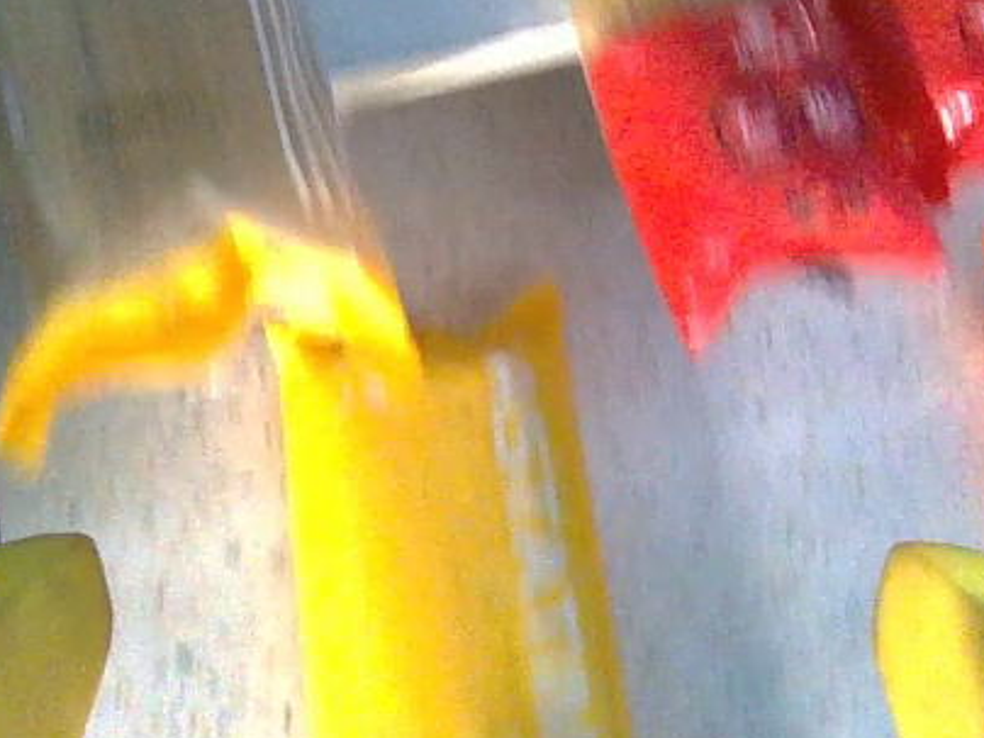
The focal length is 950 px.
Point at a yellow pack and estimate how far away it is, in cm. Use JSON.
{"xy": [466, 707], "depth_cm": 22.0}
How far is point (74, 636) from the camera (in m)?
0.088
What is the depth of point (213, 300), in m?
0.165
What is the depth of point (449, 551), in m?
0.229
